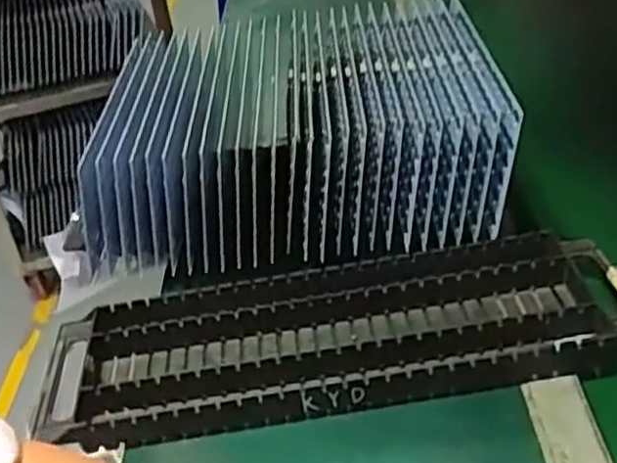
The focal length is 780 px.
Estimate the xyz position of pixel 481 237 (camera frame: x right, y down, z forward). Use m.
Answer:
(0.157, 0.005, 0.713)

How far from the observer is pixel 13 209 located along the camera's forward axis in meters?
1.952

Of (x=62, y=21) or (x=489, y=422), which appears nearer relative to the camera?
(x=489, y=422)

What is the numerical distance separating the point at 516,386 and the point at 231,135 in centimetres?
47.1

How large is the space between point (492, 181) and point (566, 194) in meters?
0.391

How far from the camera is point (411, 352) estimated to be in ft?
1.988

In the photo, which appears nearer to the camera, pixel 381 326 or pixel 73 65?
pixel 381 326

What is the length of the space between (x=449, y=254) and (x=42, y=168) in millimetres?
1474

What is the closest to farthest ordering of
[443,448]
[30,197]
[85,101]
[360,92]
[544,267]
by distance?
1. [443,448]
2. [544,267]
3. [360,92]
4. [85,101]
5. [30,197]

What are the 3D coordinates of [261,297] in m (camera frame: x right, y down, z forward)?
(-0.041, 0.057, 0.684)

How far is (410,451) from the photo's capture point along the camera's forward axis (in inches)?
21.67

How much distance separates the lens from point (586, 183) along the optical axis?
1036mm

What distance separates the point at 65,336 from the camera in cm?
69.5

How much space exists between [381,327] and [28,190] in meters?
1.520

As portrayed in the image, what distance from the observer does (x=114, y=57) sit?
70.63 inches

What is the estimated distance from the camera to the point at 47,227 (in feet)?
6.501

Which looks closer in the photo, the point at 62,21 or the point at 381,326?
the point at 381,326

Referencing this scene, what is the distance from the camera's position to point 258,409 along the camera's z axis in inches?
23.01

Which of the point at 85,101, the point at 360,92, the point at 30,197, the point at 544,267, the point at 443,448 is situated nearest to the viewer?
the point at 443,448

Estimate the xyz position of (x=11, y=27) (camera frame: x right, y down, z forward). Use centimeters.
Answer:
(-81.7, -55.9, 212.4)

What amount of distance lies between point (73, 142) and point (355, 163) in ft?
4.352

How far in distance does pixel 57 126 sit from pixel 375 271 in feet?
4.598

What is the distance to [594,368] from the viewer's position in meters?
0.588
